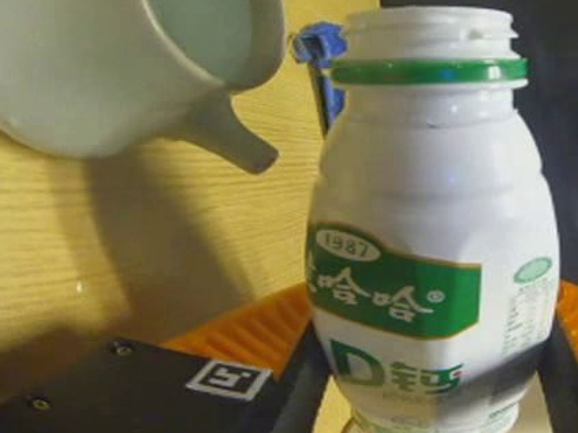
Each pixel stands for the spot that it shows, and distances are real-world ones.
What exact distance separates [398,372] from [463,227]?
48mm

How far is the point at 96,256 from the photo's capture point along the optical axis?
0.426 ft

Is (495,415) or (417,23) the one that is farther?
(495,415)

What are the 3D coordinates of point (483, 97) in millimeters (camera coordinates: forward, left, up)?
(71, -37, 26)

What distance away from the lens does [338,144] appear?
87mm

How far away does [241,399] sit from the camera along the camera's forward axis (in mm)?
78

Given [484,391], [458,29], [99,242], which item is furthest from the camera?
[99,242]

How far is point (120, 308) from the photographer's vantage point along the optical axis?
13.5 cm

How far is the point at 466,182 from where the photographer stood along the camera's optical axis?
7.3cm

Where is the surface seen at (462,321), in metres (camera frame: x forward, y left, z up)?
(0.081, -0.035, -0.027)

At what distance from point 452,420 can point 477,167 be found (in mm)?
86

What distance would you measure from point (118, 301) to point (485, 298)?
0.389ft

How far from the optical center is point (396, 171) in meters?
0.077

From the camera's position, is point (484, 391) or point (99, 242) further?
point (99, 242)

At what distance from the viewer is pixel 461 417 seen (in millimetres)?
100

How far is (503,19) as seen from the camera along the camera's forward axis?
0.069m
